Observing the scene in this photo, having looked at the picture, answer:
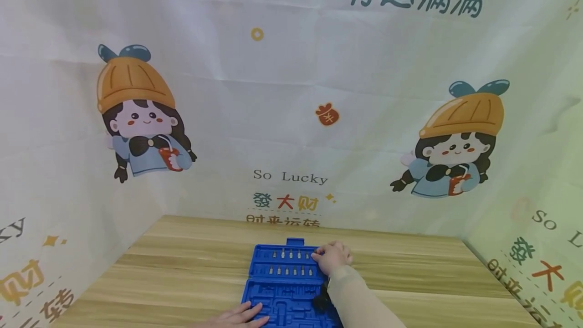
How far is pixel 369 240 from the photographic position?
74.5 cm

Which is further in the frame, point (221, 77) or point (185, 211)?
point (185, 211)

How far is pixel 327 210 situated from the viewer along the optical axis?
2.448ft

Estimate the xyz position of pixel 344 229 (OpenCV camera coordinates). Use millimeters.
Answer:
(154, 247, 786)

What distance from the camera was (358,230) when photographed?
0.785 metres

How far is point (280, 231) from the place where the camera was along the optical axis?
758mm

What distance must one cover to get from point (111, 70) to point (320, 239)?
725mm

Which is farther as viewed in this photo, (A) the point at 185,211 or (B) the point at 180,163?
(A) the point at 185,211

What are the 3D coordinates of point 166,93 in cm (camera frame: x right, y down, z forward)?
(-33.2, -19.5, 59.3)

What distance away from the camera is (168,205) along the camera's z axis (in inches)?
29.78

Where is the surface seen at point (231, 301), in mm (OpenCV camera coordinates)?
(-142, 325, 496)

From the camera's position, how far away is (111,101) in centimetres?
54.9

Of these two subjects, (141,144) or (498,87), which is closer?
(498,87)

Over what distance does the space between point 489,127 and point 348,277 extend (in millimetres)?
541

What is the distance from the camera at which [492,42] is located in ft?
1.667

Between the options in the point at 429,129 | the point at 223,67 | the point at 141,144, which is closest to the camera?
the point at 223,67

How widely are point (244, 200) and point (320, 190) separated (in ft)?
0.792

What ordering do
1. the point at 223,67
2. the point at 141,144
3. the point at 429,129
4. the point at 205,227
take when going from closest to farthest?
the point at 223,67 < the point at 429,129 < the point at 141,144 < the point at 205,227

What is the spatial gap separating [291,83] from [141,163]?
0.485 m

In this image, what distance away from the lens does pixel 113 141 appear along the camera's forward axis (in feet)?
1.835

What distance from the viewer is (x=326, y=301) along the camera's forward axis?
49.2 centimetres

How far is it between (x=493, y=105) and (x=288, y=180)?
1.805 ft

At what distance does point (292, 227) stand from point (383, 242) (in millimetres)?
293
